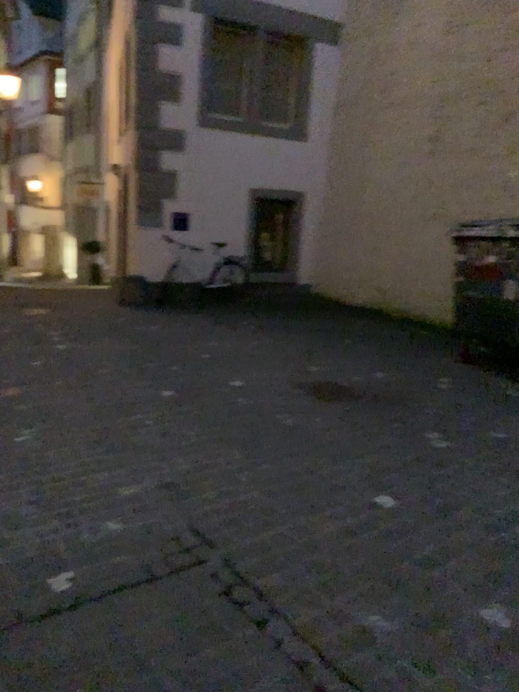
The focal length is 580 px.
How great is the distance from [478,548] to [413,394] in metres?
2.05

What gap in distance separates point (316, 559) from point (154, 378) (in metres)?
2.72

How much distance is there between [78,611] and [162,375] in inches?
117

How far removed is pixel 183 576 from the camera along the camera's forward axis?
7.26ft

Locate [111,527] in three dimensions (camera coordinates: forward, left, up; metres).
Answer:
(2.52, 0.64, -0.82)

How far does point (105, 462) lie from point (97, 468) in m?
0.08

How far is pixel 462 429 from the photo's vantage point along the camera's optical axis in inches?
144

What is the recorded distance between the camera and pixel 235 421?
383 cm

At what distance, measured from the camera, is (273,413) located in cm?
398

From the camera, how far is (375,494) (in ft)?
9.39

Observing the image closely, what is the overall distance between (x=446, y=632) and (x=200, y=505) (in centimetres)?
123

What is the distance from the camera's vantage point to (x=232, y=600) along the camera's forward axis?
2090 mm

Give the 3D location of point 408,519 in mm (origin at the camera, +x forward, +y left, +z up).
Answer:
(2641, -683, -825)

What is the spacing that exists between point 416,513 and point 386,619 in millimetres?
749

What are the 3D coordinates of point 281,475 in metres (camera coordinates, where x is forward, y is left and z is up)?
(3.06, -0.12, -0.73)

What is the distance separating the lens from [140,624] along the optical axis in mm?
1924

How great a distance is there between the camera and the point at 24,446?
3.30m

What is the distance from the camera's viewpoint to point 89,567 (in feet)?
7.25
